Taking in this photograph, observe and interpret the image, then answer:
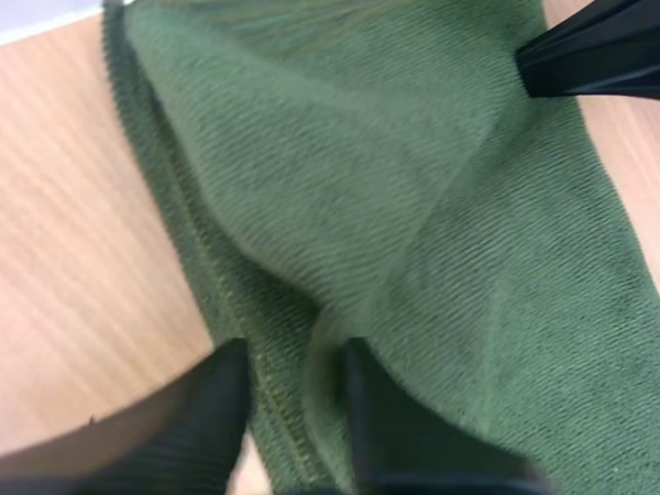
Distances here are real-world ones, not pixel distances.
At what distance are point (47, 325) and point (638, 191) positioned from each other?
283 millimetres

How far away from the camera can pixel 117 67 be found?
0.427 feet

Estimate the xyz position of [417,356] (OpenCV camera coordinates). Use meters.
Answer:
(0.030, 0.038, 0.148)

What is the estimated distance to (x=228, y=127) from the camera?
132mm

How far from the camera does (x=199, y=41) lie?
0.451 feet

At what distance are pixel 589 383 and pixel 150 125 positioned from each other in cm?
19.5

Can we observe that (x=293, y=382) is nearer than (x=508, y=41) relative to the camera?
Yes

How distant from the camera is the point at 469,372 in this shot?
0.154m

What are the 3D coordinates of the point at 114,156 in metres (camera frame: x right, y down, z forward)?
(-0.071, -0.030, 0.143)

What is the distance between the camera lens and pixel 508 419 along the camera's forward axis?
16.2cm

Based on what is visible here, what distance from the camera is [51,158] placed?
0.449 ft

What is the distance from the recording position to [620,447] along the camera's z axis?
17.5 cm

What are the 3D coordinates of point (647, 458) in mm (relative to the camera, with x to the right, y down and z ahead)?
(136, 91, 178)

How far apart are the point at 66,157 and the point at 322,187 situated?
8.3 cm

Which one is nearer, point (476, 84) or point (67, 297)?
point (67, 297)

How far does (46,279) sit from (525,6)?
22.4 centimetres

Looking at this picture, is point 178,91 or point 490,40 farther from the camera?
point 490,40

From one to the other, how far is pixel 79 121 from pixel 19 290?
0.056 metres

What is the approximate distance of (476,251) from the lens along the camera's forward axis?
0.533ft

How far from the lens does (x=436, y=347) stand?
0.495 ft

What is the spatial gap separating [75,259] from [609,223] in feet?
0.709
